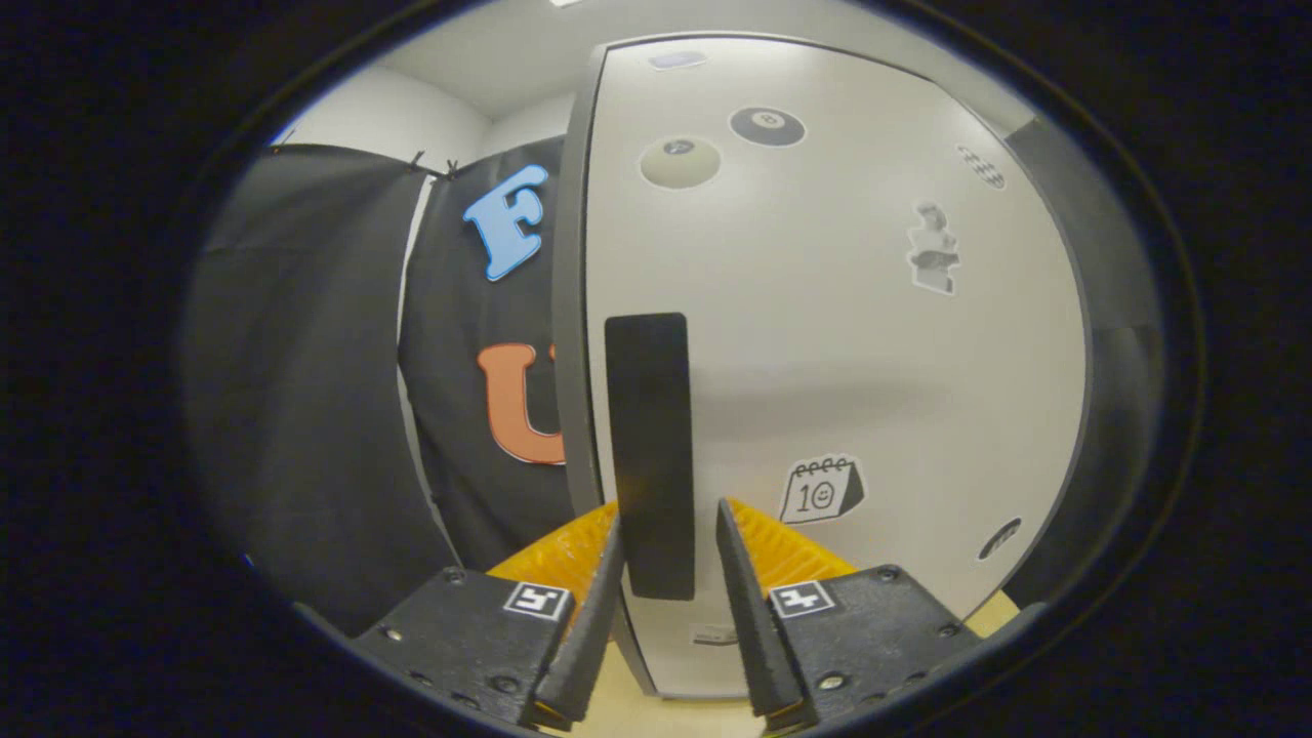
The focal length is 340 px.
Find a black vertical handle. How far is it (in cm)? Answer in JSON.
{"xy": [649, 431], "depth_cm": 11.8}
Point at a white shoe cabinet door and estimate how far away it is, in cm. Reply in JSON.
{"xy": [841, 338], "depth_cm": 13.4}
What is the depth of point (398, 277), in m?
0.81
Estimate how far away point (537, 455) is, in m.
0.73
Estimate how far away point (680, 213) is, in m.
0.15
